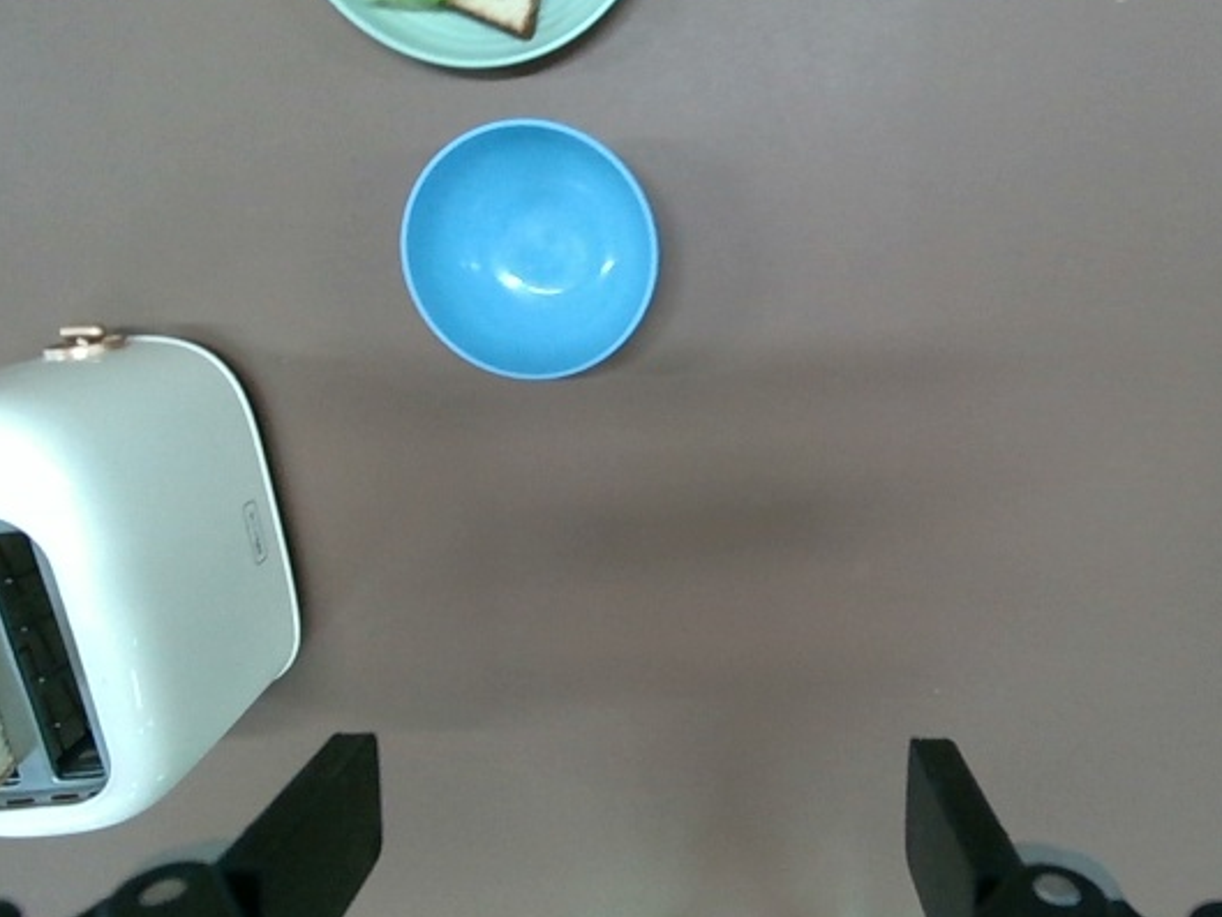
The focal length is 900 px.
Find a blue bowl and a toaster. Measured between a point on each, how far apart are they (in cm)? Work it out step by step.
Blue bowl: at (530, 229), depth ≈ 50.8 cm
Toaster: at (125, 569), depth ≈ 41.2 cm
Gap across the image ≈ 24.5 cm
Depth gap = 50.8 - 41.2 = 9.6 cm
Distance = √(gap across the image² + depth gap²) = √(24.5² + 9.6²) = 26.3 cm
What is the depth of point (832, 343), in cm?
53.5
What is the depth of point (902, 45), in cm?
49.1
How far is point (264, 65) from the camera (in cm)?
49.7
